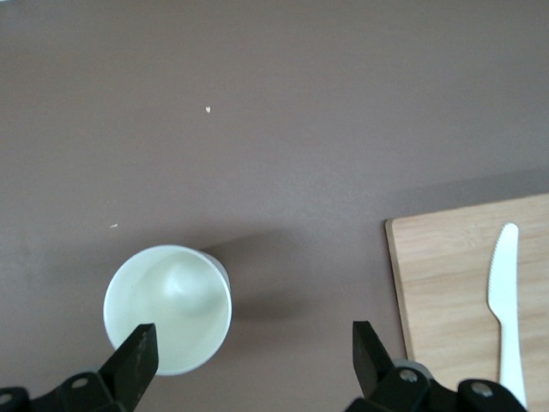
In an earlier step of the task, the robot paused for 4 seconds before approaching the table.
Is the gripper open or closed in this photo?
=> It is open.
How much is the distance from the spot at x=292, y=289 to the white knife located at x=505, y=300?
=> 173 millimeters
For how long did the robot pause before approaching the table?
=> 4 seconds
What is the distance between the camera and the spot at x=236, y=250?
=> 280 millimeters
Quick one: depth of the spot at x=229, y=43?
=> 292 millimeters
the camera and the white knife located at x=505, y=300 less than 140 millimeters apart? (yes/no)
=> No
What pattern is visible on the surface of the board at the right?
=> The board displays a light wood grain pattern.
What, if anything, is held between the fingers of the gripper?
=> Nothing is held between the fingers of the gripper.
